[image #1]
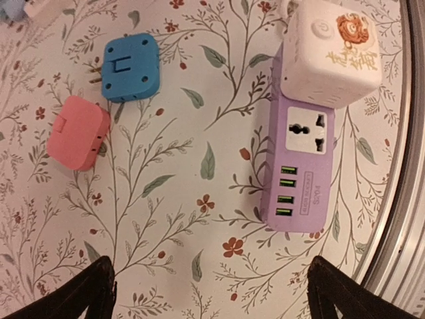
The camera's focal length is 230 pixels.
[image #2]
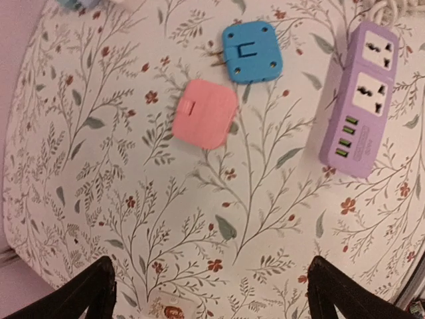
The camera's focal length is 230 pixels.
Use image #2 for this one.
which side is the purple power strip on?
right
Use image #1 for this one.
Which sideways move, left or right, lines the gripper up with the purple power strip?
right
